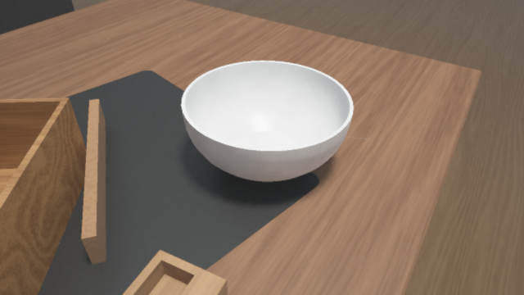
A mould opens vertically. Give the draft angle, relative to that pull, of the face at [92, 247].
Approx. 0 degrees
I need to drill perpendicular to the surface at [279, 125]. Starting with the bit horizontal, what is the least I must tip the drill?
Approx. 57 degrees
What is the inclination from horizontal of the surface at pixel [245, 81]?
Approx. 77 degrees
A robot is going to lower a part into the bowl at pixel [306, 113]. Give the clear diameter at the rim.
Approx. 12 cm
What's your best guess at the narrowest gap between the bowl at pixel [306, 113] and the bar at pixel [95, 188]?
Approx. 7 cm
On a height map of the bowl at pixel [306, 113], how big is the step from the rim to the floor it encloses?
Approx. 5 cm
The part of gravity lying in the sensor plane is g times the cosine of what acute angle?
Approx. 38 degrees
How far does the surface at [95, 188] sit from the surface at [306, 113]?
Approx. 18 cm
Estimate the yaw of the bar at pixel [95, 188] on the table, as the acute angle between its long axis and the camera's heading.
Approx. 19 degrees
